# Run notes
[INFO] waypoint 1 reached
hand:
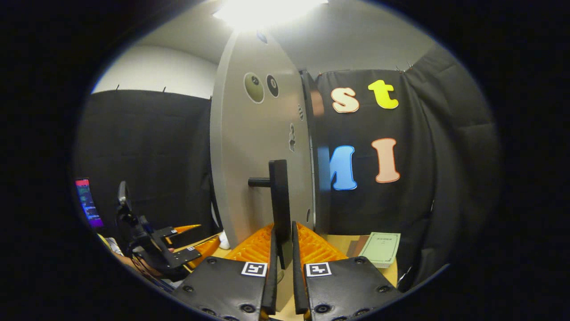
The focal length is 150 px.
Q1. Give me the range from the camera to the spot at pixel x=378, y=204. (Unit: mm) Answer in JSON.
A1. {"value_mm": 697}

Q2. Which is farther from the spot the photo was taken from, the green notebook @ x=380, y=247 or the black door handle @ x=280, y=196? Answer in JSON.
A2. {"value": "green notebook"}

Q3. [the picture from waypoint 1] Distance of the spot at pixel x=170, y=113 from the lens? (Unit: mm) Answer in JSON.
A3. {"value_mm": 865}

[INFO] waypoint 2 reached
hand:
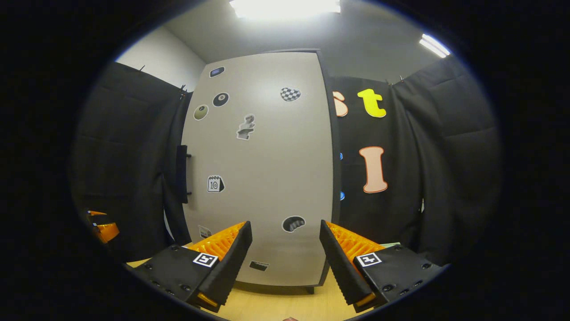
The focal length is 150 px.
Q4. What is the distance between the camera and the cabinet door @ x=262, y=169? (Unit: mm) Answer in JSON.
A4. {"value_mm": 229}

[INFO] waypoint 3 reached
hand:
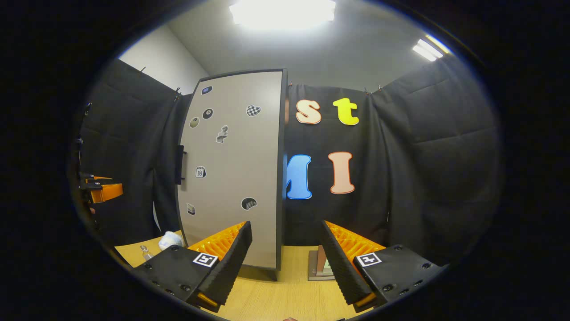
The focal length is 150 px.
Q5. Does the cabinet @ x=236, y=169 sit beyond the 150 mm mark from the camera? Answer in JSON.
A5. {"value": true}

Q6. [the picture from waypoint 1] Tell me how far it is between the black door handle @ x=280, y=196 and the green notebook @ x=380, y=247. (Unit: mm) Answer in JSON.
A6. {"value_mm": 643}

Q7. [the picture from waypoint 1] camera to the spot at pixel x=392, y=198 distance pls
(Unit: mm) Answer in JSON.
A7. {"value_mm": 650}

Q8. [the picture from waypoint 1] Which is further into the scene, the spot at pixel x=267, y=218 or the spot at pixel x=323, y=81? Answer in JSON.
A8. {"value": "spot at pixel x=323, y=81"}

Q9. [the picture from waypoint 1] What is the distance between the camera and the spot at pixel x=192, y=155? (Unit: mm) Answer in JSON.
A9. {"value_mm": 1046}

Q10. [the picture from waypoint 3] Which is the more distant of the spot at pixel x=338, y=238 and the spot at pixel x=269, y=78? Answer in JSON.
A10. {"value": "spot at pixel x=269, y=78"}

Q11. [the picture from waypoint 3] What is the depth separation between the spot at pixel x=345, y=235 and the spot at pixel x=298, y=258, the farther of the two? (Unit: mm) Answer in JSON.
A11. {"value_mm": 464}

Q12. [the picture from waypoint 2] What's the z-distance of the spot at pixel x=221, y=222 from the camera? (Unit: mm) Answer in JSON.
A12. {"value_mm": 233}

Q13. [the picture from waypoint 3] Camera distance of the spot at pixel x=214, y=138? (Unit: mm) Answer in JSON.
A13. {"value_mm": 364}

